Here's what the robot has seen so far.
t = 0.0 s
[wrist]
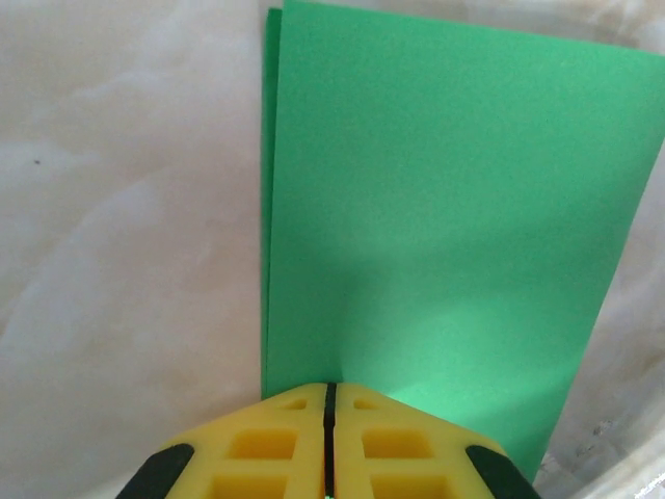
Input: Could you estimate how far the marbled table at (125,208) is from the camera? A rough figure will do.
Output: 6cm, roughly.
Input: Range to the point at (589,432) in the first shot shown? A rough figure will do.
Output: That's 15cm.
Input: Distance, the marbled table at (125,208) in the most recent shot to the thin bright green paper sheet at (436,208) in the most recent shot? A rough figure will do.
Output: Around 6cm, point to point.
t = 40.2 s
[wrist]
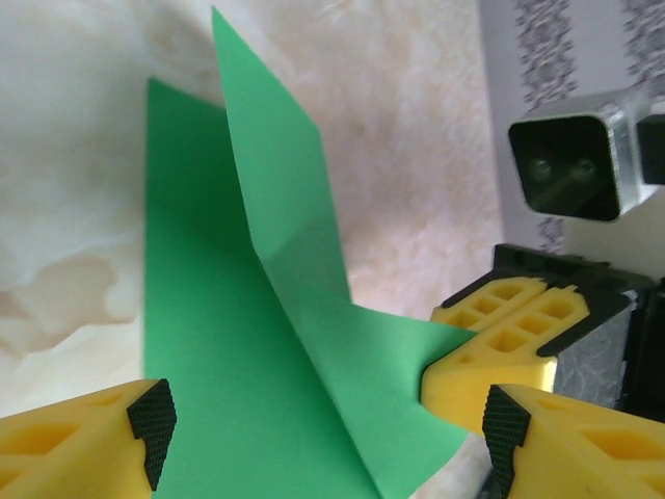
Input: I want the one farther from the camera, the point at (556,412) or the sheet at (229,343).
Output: That's the sheet at (229,343).
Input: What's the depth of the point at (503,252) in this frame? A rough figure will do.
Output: Roughly 20cm.
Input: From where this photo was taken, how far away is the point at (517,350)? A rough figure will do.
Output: 13cm or so.
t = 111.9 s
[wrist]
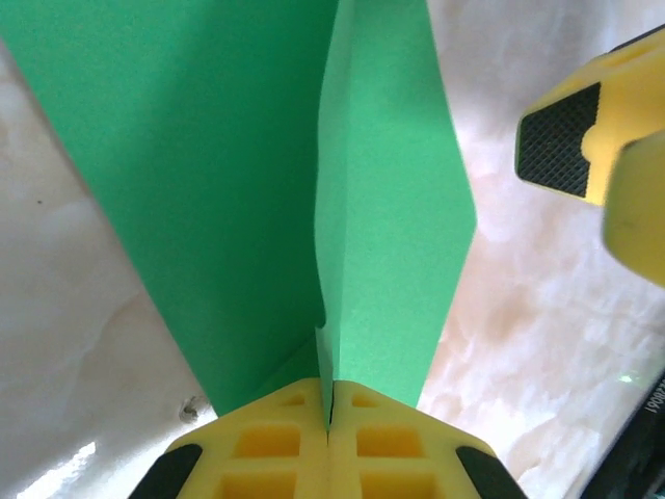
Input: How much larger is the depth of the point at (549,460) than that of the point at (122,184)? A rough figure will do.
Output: Depth difference is 13cm.
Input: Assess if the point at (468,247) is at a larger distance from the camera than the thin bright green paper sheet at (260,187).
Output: Yep.
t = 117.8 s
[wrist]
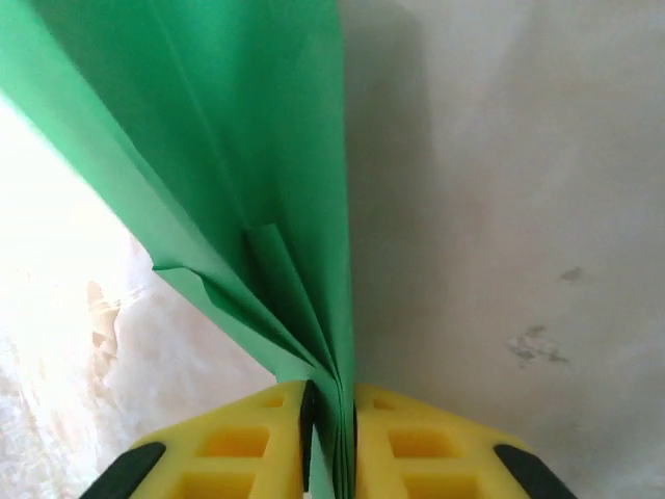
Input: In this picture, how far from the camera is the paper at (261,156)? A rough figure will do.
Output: About 9cm.
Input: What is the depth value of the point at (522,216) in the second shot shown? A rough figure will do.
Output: 65cm or so.
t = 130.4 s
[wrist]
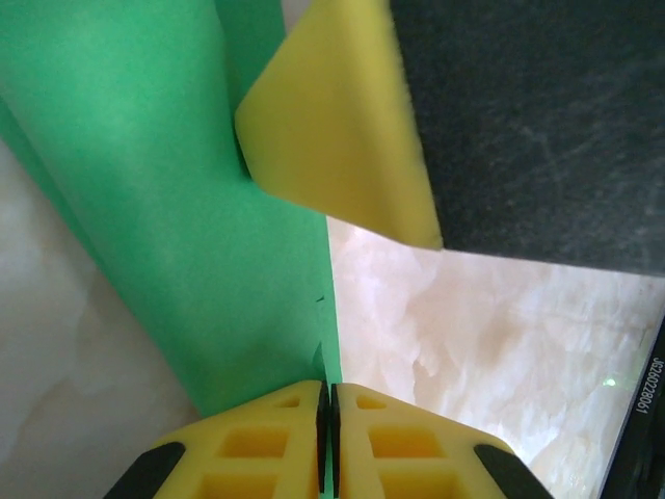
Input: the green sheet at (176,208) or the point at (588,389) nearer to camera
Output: Should be the green sheet at (176,208).
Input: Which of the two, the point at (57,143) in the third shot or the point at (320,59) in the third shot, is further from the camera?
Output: It would be the point at (320,59) in the third shot.
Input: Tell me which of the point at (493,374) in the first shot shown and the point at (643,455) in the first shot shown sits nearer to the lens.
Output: It looks like the point at (493,374) in the first shot shown is nearer.
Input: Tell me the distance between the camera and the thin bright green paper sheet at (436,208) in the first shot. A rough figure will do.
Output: I'd estimate 9cm.
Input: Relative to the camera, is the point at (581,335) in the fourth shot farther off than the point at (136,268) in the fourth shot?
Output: Nope.
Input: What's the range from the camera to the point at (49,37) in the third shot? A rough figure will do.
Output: It's 7cm away.
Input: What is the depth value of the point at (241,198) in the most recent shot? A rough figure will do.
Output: Looks like 8cm.
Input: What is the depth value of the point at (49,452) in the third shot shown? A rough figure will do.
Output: I'd say 8cm.
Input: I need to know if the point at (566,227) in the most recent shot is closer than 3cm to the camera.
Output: Nope.
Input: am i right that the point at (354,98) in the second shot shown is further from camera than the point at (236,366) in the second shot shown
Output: Yep.
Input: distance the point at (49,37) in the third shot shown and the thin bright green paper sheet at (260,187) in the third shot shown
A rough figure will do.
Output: 5cm
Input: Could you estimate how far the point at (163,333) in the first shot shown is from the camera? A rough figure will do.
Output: Roughly 7cm.
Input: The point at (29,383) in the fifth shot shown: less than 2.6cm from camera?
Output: Nope.
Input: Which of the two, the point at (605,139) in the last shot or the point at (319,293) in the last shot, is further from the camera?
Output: The point at (319,293) in the last shot is deeper.
